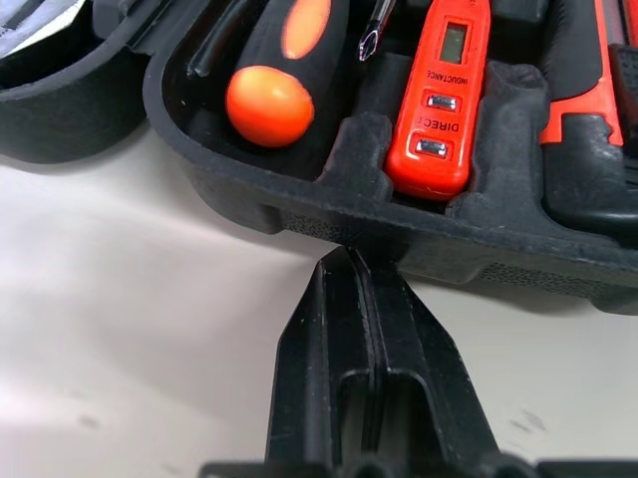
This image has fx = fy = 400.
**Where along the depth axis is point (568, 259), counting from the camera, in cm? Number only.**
7.6

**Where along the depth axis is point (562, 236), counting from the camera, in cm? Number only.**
8.5

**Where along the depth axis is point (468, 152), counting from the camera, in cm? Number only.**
9.0

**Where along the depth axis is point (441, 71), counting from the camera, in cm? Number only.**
10.2

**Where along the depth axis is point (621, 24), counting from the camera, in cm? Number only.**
11.9

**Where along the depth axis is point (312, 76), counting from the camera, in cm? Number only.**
10.5

